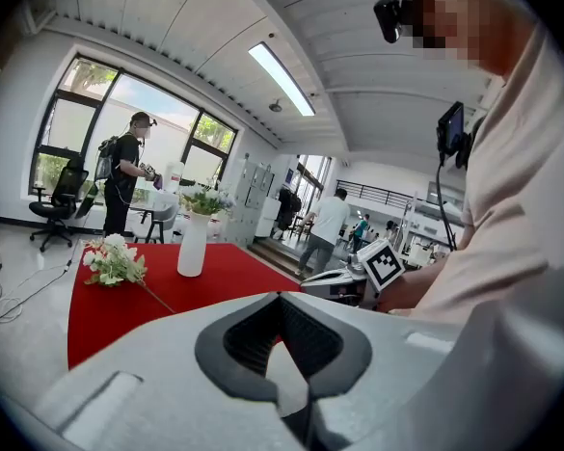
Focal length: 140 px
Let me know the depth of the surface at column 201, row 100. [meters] 1.93 m
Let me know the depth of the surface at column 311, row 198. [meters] 5.11 m
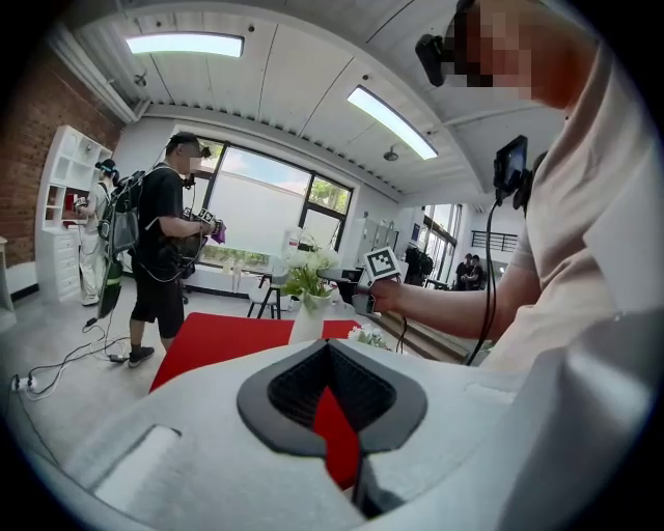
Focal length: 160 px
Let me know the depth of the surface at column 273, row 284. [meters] 2.00 m
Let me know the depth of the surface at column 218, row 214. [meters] 2.36 m
